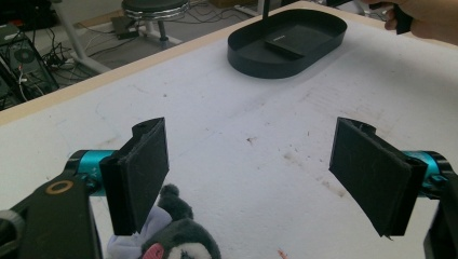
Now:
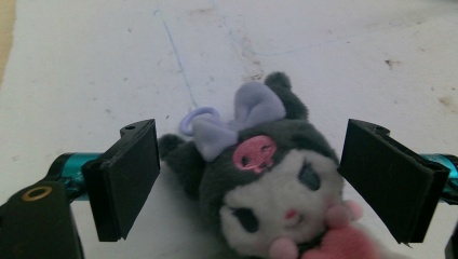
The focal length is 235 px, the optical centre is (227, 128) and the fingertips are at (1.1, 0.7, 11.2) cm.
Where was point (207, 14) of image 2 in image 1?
[113, 143]
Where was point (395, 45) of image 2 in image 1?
[251, 125]
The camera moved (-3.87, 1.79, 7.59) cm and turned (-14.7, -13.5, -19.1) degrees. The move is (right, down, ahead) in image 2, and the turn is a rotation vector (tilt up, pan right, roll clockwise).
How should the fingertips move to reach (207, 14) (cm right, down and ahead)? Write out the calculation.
In image 1: (113, 143)
Lens distortion: small
Without the rotation = (113, 143) rotated by (14.7, 13.5, 19.1) degrees = (183, 56)
Disparity in y = 56 - 14 = 42 px
Pixels from centre = 56 - 128 = -72 px
Depth = (focal length × move down - pixels from centre × move ahead) / disparity = (235 × 1.79 - (-72) × 7.59) / 42 = (420.65 - (-546.48)) / 42 = 967.13 / 42 = 23.0 cm
Right of the camera = (x - centre x) × depth / focal length = (207 - 227) × 23.0 / 235 = -2.0 cm
Down from the camera = (y - centre y) × depth / focal length = (14 - 128) × 23.0 / 235 = -11.2 cm
Offset = (right, down, depth) - fingertips = (-2.0, -11.2, 23.0) - (1.1, 0.7, 11.2) = (-3.1, -11.9, 11.8) cm
Is that point where the fingertips would close? no
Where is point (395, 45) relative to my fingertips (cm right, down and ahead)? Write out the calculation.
In image 1: (251, 125)
Lens distortion: small
Without the rotation = (251, 125) rotated by (14.7, 13.5, 19.1) degrees = (321, 81)
Disparity in x = 321 - 395 = -74 px
Pixels from centre = 321 - 227 = 94 px
Depth = (focal length × move right - pixels from centre × move ahead) / disparity = (235 × (-3.87) - 94 × 7.59) / (-74) = (-909.45 - 713.46) / (-74) = -1622.91 / (-74) = 21.9 cm
Right of the camera ≈ 15.9 cm
Down from the camera ≈ -7.8 cm
Offset = (right, down, depth) - fingertips = (15.9, -7.8, 21.9) - (1.1, 0.7, 11.2) = (14.8, -8.5, 10.7) cm
Is that point where the fingertips would close? no
